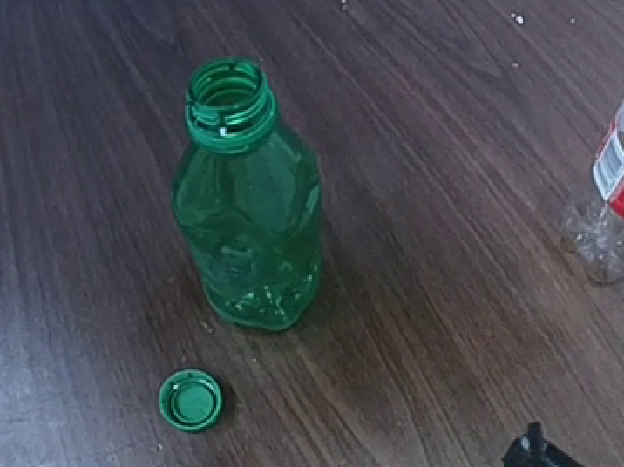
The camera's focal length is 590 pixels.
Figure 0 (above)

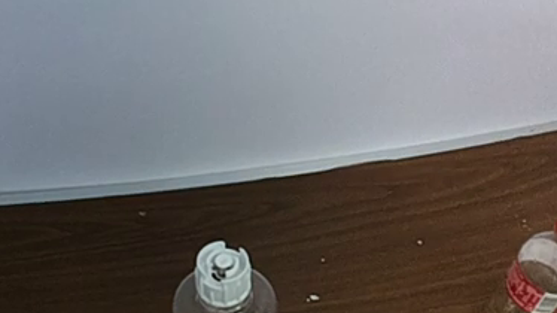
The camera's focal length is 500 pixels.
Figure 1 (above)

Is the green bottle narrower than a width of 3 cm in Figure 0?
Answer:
no
